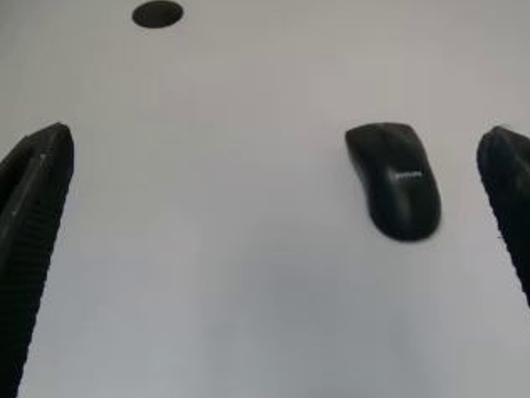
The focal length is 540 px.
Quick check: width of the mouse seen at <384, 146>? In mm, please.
I'd estimate 51 mm.
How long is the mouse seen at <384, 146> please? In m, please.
0.102 m, roughly.
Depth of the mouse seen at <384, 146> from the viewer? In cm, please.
Somewhere near 42.4 cm.
